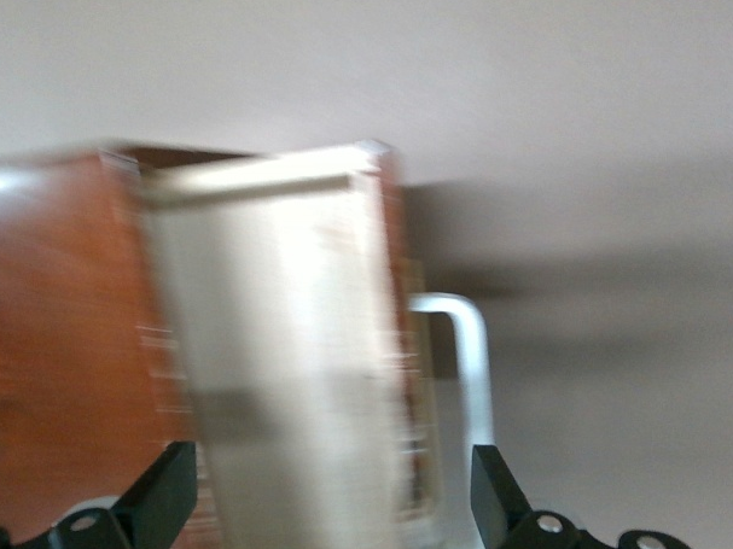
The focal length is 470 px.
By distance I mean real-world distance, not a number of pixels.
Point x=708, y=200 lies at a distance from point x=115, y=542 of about 40.7 cm.
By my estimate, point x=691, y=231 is 35.0 cm from the camera.
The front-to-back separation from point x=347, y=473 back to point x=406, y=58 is 6.6 cm.
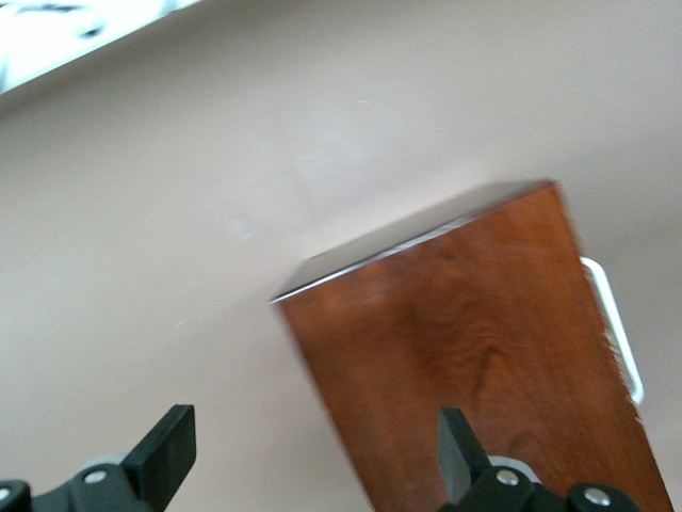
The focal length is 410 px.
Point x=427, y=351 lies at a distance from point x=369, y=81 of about 35.2 cm.
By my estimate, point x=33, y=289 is 58.6 cm from the camera.
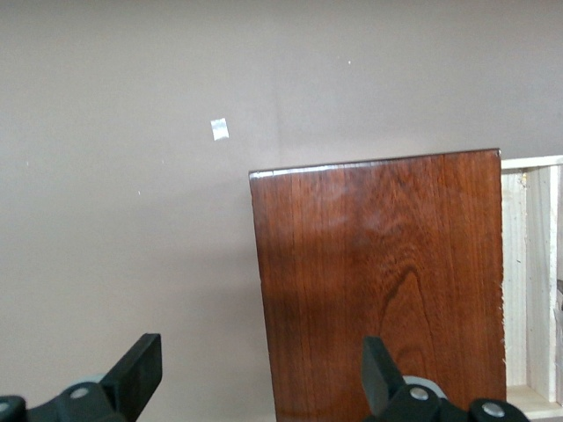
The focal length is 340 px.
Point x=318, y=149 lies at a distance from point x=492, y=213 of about 27.5 cm.
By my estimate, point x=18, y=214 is 55.8 cm from the camera.
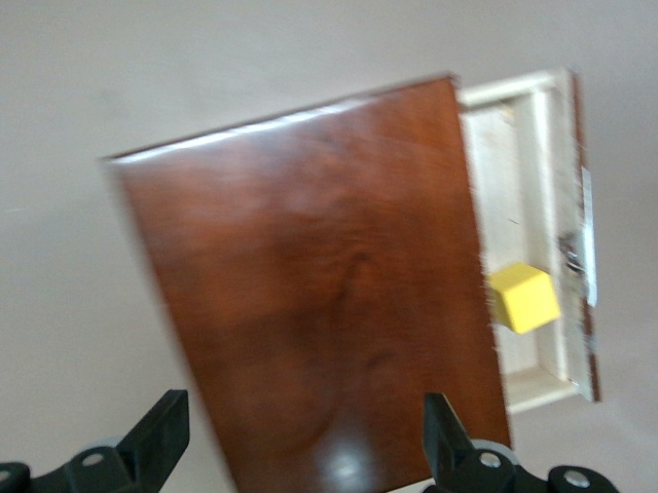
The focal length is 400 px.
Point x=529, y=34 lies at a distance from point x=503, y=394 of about 43.3 cm.
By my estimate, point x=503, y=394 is 35.8 cm from the camera.
